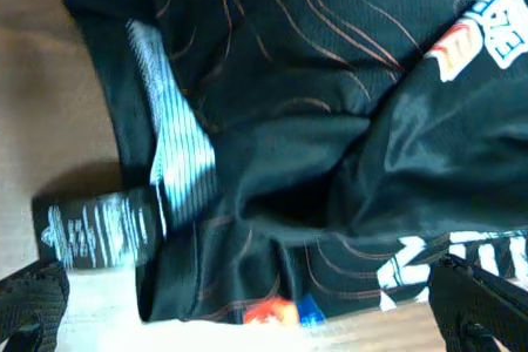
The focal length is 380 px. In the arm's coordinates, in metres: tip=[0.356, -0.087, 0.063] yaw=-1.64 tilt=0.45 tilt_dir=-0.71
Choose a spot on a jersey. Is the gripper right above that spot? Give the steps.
Jersey: pixel (317, 129)
Spot straight below the gripper: (203, 208)
Offset right in the picture ≈ 0.042 m
Offset up in the picture ≈ 0.033 m
Picture right, in the arm's axes = (cos(yaw), sin(yaw)) = (cos(-1.64), sin(-1.64)) = (-0.069, -0.998)
Picture up, in the arm's axes = (-sin(yaw), cos(yaw)) = (0.998, -0.069)
Move = offset right * picture right + offset up * picture up = 0.042 * (-0.069, -0.998) + 0.033 * (0.998, -0.069) = (0.030, -0.044) m
Target = tip + move = (0.356, -0.087) + (0.030, -0.044) = (0.386, -0.131) m
Length of the move = sqrt(0.030^2 + (-0.044)^2) = 0.053 m
Lined up (within 0.02 m)? 0.053 >= 0.02, so no
